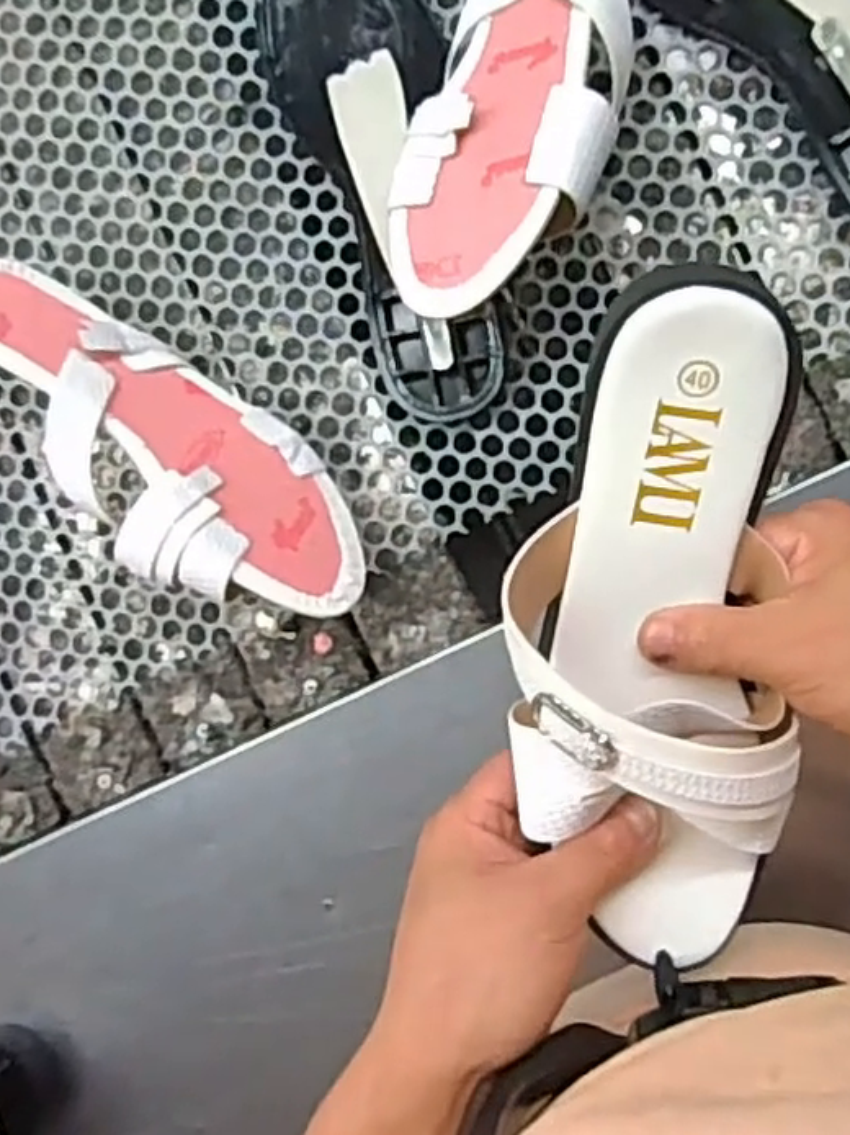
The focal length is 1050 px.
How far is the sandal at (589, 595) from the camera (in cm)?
35.0
